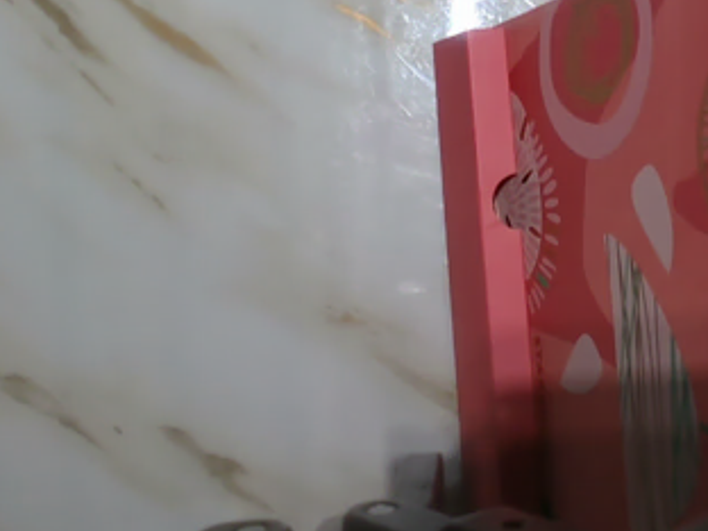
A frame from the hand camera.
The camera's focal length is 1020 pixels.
Distance of the point at (700, 366) from camera < 0.6 m?

yep

Next, the distance between the point at (19, 323) and the point at (700, 366). Use meters.

0.287 m

depth from camera for the point at (3, 148)
Use meters.

0.446 m

Guess how far the point at (19, 323) is from the lens. Use meters.

0.451 m

Can you measure the point at (591, 64) to the point at (137, 495), in meters?

0.262 m

the depth at the point at (600, 203), in meters?

0.337 m

